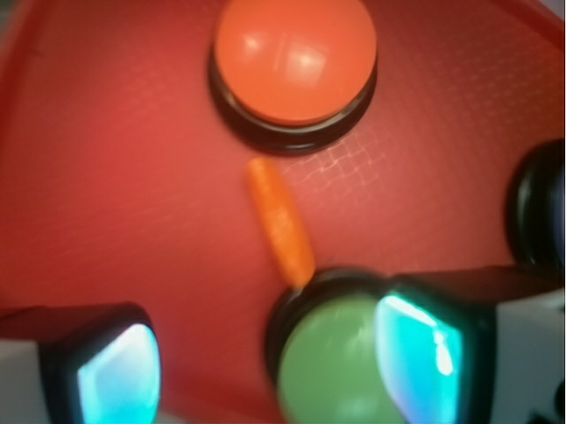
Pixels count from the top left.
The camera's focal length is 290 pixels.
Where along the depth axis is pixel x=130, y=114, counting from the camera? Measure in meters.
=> roughly 0.151 meters
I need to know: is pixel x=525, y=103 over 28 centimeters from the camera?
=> no
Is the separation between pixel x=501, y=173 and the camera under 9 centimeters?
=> no
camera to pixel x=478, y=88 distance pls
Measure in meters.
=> roughly 0.151 meters
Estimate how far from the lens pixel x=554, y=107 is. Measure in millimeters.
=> roughly 150 millimeters
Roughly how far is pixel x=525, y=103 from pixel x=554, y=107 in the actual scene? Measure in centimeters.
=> roughly 2.1 centimeters
